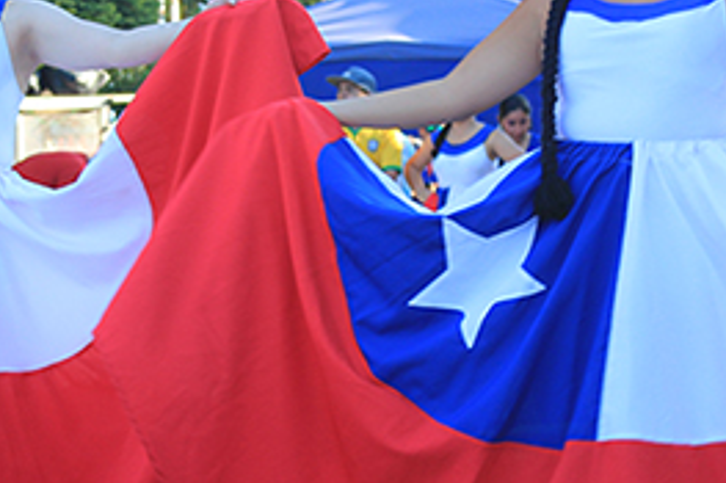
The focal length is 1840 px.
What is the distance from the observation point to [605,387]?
3.43 meters

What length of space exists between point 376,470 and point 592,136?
2.75ft

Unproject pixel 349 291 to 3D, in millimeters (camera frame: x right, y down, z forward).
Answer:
(-28, 98, 3617)

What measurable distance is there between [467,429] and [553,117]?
702 mm

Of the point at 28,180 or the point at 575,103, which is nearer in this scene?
the point at 575,103

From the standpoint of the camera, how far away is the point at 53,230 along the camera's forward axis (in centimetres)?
432

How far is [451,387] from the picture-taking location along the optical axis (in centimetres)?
351

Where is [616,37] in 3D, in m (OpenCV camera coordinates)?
(0.51, -0.42, 3.78)

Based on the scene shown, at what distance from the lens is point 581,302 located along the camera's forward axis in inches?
139

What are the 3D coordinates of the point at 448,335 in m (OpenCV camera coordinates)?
(0.16, 0.18, 3.56)

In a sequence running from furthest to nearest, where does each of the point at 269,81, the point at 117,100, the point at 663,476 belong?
the point at 117,100 → the point at 269,81 → the point at 663,476

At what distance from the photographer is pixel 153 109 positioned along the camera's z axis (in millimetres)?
4356

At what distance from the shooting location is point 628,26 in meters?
3.78

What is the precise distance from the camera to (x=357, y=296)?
361 centimetres

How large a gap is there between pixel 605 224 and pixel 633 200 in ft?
0.25

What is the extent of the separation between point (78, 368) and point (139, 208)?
0.41 m

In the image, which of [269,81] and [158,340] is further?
[269,81]

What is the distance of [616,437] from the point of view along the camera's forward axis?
3.36 metres

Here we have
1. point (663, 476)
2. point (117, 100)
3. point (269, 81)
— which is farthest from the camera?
point (117, 100)

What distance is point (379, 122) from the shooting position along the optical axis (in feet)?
12.9

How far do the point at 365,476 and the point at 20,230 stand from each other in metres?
1.24

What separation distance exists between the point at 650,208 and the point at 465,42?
44.4 ft
